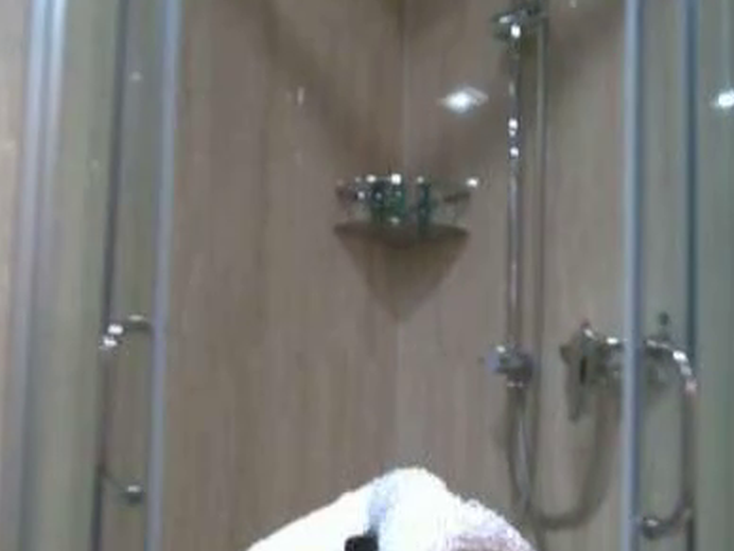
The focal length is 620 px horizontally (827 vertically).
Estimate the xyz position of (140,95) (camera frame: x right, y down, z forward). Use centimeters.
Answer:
(-26.5, -15.5, 72.4)

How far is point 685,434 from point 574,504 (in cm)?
53.2

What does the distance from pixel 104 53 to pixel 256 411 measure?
1.854ft

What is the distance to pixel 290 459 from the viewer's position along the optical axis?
1.287 metres

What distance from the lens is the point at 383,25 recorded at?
156.4 centimetres

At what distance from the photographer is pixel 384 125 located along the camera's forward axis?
1543 millimetres

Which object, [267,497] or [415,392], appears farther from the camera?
[415,392]

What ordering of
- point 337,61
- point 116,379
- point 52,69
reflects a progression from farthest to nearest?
point 337,61
point 52,69
point 116,379

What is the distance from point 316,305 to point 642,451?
0.853m

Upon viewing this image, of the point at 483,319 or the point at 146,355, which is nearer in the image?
the point at 146,355

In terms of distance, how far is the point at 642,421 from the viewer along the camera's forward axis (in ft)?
2.023

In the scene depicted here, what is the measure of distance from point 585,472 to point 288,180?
29.52 inches

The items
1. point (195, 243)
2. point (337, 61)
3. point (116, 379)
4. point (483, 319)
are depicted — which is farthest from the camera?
point (337, 61)

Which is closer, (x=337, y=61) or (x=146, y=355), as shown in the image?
(x=146, y=355)

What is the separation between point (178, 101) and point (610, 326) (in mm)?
855

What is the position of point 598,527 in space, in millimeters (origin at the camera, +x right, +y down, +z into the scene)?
(407, 335, 1064)

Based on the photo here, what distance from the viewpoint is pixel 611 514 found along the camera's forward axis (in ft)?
3.443

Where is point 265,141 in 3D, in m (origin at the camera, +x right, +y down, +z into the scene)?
(-0.219, -0.209, 1.319)

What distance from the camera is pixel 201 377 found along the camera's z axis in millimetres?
1172

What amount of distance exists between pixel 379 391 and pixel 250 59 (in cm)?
62.2

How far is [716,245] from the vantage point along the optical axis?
0.953 metres

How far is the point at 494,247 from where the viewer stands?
132.7cm

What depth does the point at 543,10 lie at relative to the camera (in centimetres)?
127.2
